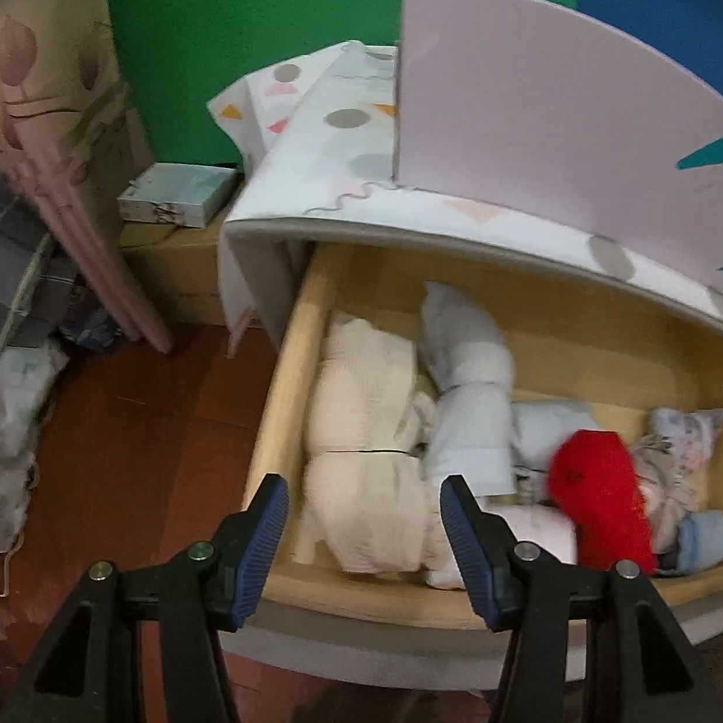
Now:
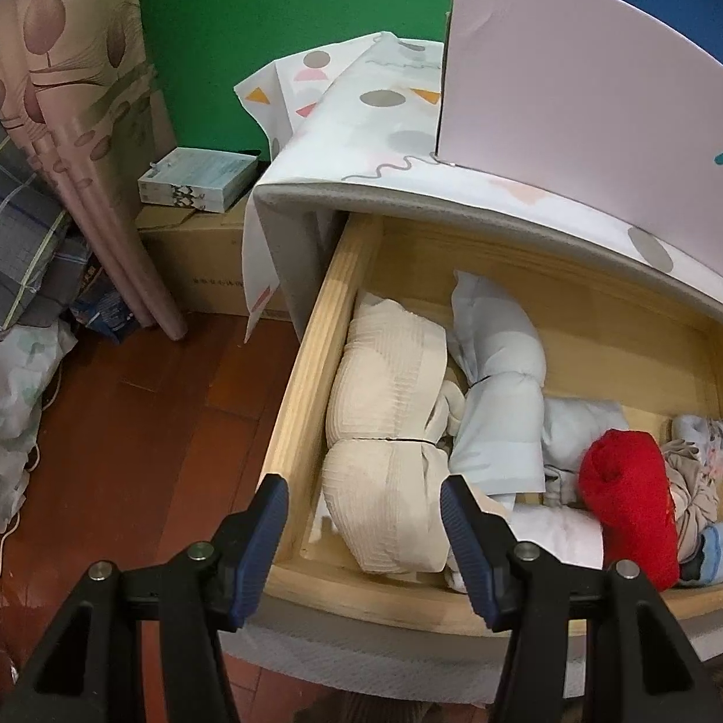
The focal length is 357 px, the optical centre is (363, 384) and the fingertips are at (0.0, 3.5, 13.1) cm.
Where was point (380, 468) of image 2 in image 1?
[356, 478]
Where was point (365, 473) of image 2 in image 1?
[342, 483]
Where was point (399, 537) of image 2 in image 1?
[376, 540]
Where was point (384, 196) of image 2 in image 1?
[344, 228]
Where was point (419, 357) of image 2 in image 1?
[388, 373]
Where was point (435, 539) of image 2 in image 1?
[410, 541]
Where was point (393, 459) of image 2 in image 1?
[368, 469]
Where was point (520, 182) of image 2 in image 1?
[476, 201]
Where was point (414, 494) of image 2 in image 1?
[388, 501]
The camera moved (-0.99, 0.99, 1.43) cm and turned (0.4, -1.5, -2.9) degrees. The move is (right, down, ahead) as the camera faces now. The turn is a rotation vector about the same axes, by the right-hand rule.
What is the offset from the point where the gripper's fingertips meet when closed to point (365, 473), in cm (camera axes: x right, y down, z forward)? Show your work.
In image 1: (342, 483)
Lens distortion: small
Without the rotation = (342, 483) rotated by (-0.4, 1.5, 2.9) degrees = (346, 485)
Disparity in x = 346 − 365 = -19 px
Pixels from centre = 346 − 363 = -17 px
Depth = (focal length × move right − pixels from centre × move ahead) ÷ disparity = (357 × (-0.99) − (-17) × 1.43) ÷ (-19) = (-353.43 − (-24.31)) ÷ (-19) = -329.12 ÷ (-19) = 17.3 cm
Right of the camera = (x − centre x) × depth ÷ focal length = (365 − 363) × 17.3 ÷ 357 = 0.1 cm
Down from the camera = (y − centre y) × depth ÷ focal length = (473 − 384) × 17.3 ÷ 357 = 4.3 cm
From the fingertips = (right, down, depth) − fingertips = (0.1, 4.3, 17.3) − (0.0, 3.5, 13.1) = (0.1, 0.8, 4.2) cm
Is that point where the fingertips would close? no
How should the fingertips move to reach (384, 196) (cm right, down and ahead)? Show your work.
In image 1: (344, 228)
Lens distortion: too large to triangulate
Depth ≈ 13.7 cm
Right of the camera ≈ 0.9 cm
Down from the camera ≈ -8.0 cm
From the fingertips = (right, down, depth) − fingertips = (0.9, -8.0, 13.7) − (0.0, 3.5, 13.1) = (0.9, -11.5, 0.6) cm
Is that point where the fingertips would close? no
